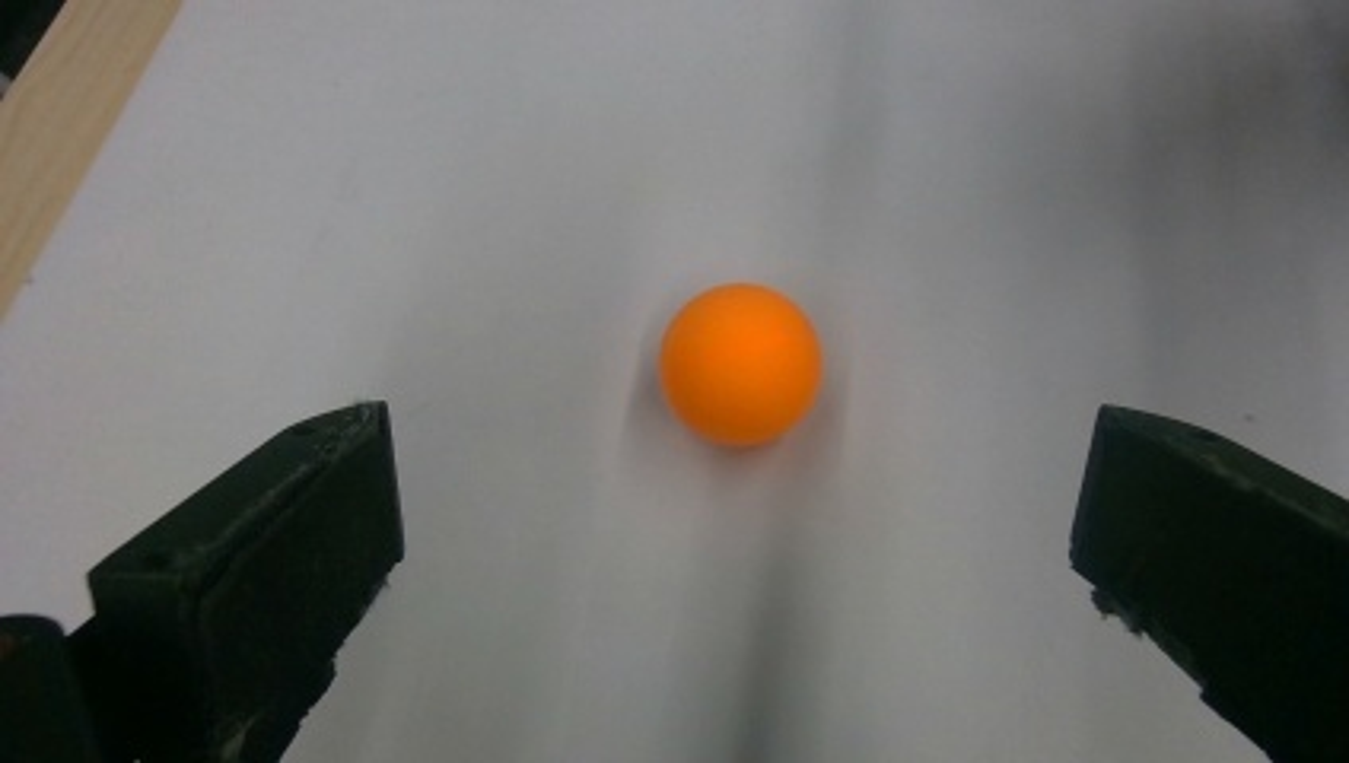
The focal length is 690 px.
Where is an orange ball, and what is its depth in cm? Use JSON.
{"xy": [742, 357], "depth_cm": 15.5}
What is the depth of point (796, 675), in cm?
16.3
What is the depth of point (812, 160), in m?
0.22
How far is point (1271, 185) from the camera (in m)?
0.19
